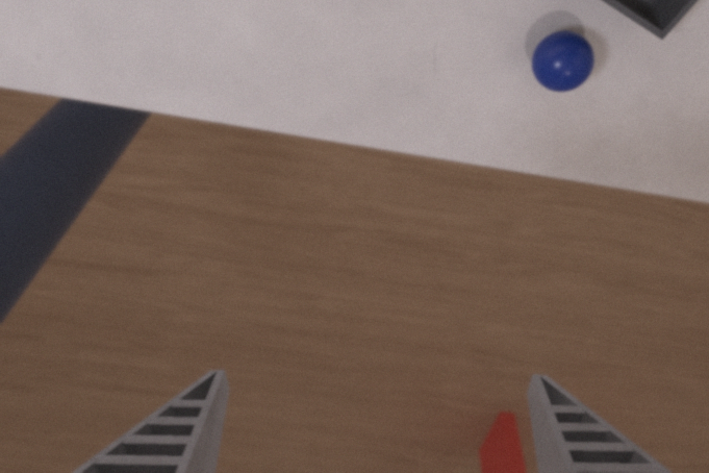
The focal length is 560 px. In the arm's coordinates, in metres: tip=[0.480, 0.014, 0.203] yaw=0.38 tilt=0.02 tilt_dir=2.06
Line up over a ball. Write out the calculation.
Ball: pixel (562, 60)
Going straight down, the gripper lands at: (382, 52)
Error right in the image ≈ 0.081 m
Error up in the image ≈ 0.009 m
Image right, in the arm's axes = (cos(yaw), sin(yaw)) = (cos(0.38), sin(0.38)) = (0.929, 0.371)
Image up, in the arm's axes = (-sin(yaw), cos(yaw)) = (-0.371, 0.929)
Move = error right × image right + error up × image up = 0.081 × (0.929, 0.371) + 0.009 × (-0.371, 0.929) = (0.072, 0.038) m
Goal = tip + move = (0.480, 0.014) + (0.072, 0.038) = (0.552, 0.052) m
Distance to move = √(0.072² + 0.038²) = 0.081 m
Already lined up (within 0.02 m)? 0.081 ≥ 0.02, so no
